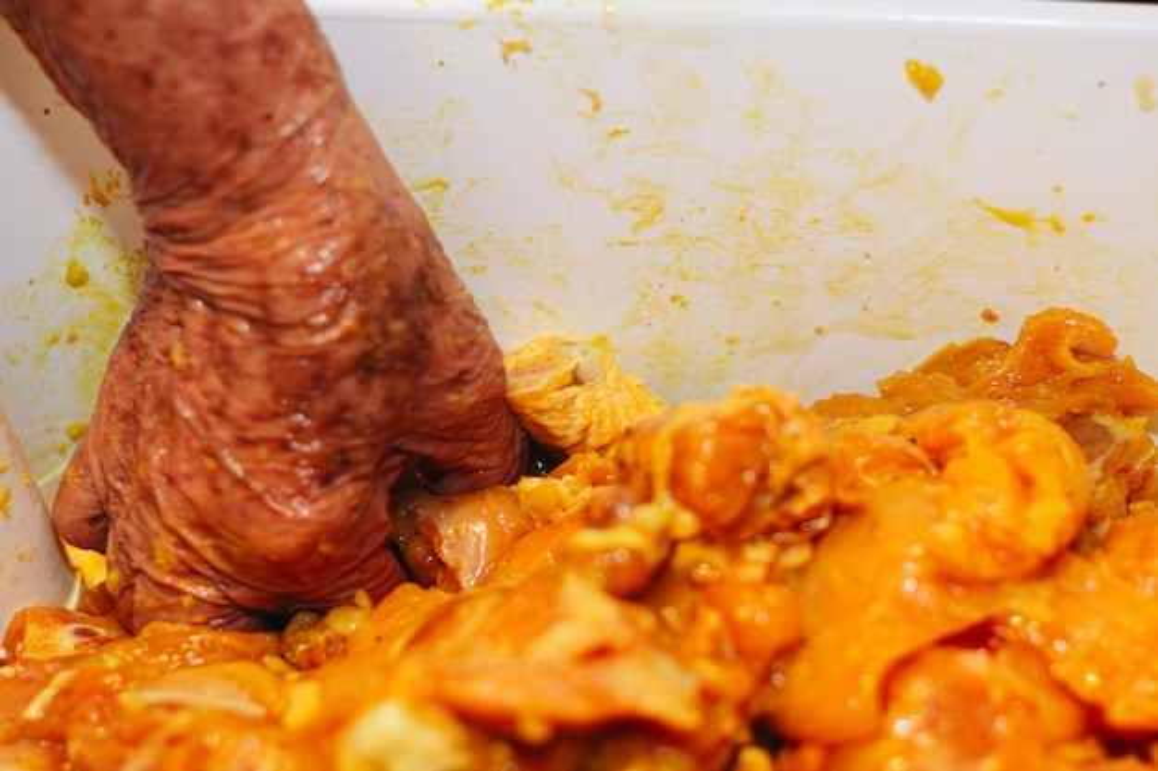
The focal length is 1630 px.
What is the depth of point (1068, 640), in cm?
36.9
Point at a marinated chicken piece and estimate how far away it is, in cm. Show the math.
Pixel: (866, 616)
Edge pixels: (796, 740), (936, 489)
Span in pixels = sqrt((936 - 796)**2 + (740 - 489)**2) = 287 px
Real span ~ 6.5 cm
Depth = focal length * real span / span in pixels = 1630 * 6.5 / 287 = 36.9 cm
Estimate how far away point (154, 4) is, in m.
0.377
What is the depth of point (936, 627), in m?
0.364
